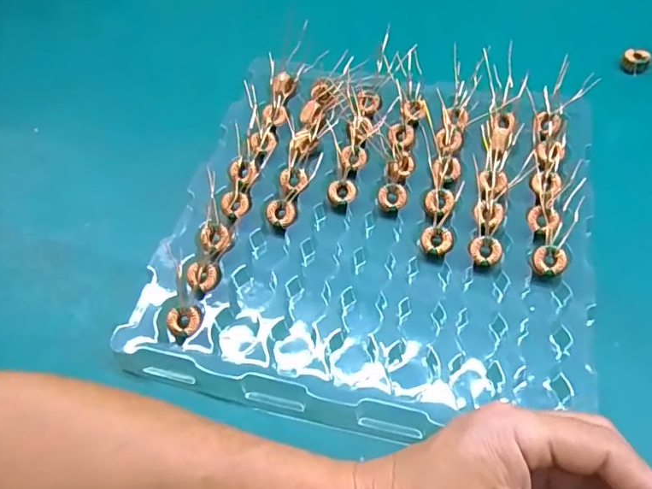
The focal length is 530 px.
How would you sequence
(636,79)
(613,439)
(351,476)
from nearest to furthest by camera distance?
(613,439) → (351,476) → (636,79)

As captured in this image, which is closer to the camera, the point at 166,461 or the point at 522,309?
the point at 166,461

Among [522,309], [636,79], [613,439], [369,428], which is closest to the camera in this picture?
[613,439]

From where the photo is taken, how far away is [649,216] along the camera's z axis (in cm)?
37.0

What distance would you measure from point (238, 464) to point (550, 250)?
0.234 meters

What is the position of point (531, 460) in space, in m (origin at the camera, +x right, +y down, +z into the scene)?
(0.089, 0.093, 0.226)

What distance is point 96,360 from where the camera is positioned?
1.118 feet

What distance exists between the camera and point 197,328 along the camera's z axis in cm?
33.9

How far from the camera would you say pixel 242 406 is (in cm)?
32.4

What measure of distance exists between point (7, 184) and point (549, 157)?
16.86 inches

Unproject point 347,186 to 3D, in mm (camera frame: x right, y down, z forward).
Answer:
(16, -43, 393)

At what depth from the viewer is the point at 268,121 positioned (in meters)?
0.434

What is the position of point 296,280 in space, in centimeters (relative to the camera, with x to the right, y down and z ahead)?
(-2.0, 2.4, 35.6)

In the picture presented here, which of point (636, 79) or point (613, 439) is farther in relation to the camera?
point (636, 79)

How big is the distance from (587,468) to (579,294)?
13.9 centimetres

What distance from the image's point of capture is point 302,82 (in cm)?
46.5

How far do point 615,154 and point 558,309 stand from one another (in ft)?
0.474

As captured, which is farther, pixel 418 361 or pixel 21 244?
pixel 21 244

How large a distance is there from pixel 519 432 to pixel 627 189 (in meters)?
0.236

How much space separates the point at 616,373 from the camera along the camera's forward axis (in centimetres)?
31.7

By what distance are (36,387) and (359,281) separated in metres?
0.198

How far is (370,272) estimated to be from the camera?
0.365 m

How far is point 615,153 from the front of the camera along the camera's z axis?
39.8 centimetres
